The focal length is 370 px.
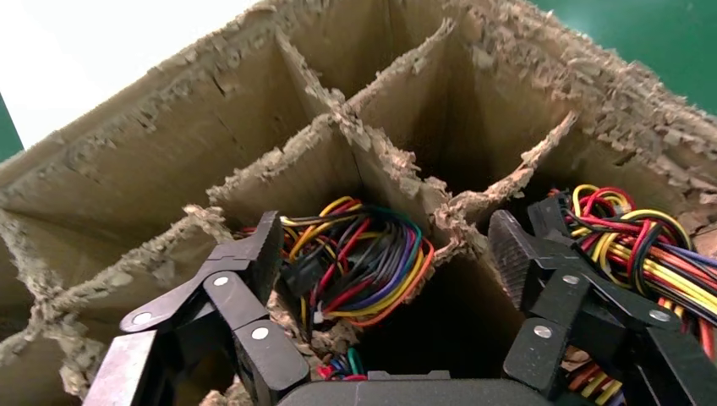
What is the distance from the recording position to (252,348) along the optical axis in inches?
3.17

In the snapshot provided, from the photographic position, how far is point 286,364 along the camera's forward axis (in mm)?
76

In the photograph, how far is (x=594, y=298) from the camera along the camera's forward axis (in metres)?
0.101

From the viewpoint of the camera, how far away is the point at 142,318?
0.091 meters
